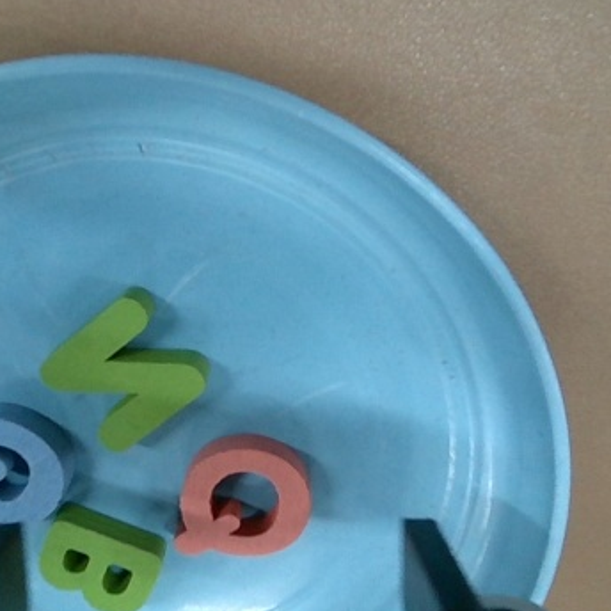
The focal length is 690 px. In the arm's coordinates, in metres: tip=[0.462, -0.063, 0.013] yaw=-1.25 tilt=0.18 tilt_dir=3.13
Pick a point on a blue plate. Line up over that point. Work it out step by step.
Blue plate: at (327, 295)
Going straight down, the gripper lands at: (218, 522)
Offset right in the image ≈ 0.027 m
Offset up in the image ≈ 0.059 m
Image right, in the arm's axes = (cos(yaw), sin(yaw)) = (cos(-1.25), sin(-1.25)) = (0.315, -0.949)
Image up, in the arm's axes = (-sin(yaw), cos(yaw)) = (0.949, 0.315)
Move = offset right * image right + offset up * image up = 0.027 * (0.315, -0.949) + 0.059 * (0.949, 0.315) = (0.064, -0.007) m
Target = tip + move = (0.462, -0.063) + (0.064, -0.007) = (0.526, -0.070) m
Distance to move = sqrt(0.064^2 + (-0.007)^2) = 0.064 m
Lined up before moving (within 0.02 m)? 0.064 >= 0.02, so no
